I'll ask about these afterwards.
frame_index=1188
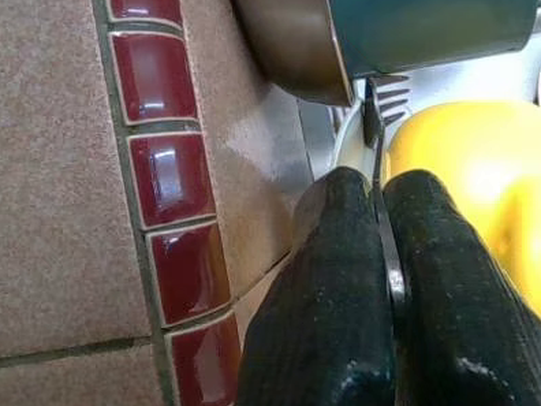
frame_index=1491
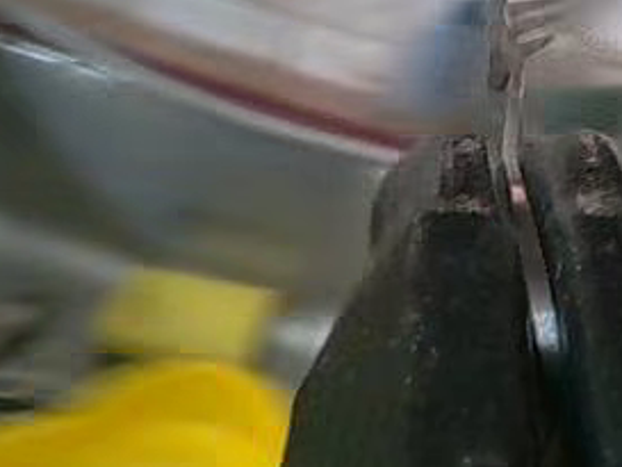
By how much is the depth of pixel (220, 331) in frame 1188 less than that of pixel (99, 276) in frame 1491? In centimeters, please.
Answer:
52.3 cm
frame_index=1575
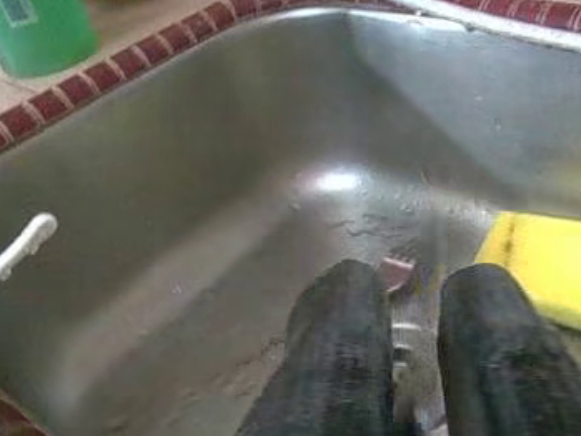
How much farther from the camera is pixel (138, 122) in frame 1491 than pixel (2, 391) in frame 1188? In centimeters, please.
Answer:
47.4 cm
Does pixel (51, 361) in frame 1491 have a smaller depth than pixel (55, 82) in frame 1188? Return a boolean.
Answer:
false
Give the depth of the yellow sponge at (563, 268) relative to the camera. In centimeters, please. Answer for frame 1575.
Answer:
approx. 38.4 cm
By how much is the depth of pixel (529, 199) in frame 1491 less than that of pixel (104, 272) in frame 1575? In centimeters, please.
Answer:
35.6 cm
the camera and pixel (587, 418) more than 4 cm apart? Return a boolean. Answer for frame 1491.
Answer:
true
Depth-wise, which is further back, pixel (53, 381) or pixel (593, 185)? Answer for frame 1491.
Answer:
pixel (53, 381)
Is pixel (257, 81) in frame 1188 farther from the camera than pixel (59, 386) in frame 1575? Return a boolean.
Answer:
false
